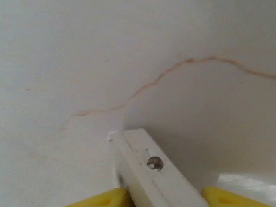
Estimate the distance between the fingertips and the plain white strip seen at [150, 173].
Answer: Approx. 2.0 centimetres.
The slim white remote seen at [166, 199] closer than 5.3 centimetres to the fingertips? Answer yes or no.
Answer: Yes.
